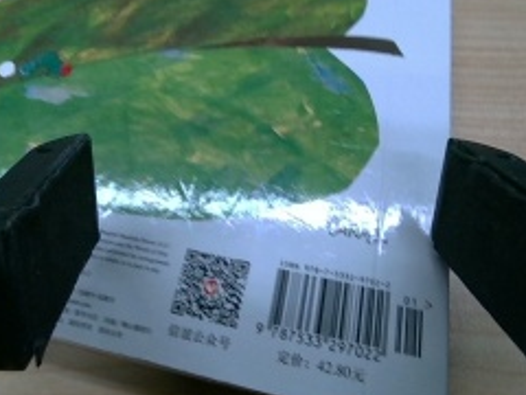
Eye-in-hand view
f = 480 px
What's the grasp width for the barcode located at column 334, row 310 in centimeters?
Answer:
1.1 cm
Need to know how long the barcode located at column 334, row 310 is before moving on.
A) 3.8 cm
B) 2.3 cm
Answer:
B) 2.3 cm
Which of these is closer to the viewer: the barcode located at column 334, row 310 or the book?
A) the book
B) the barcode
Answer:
B) the barcode
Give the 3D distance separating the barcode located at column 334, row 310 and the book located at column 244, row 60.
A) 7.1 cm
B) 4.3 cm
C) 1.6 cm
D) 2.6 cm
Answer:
A) 7.1 cm
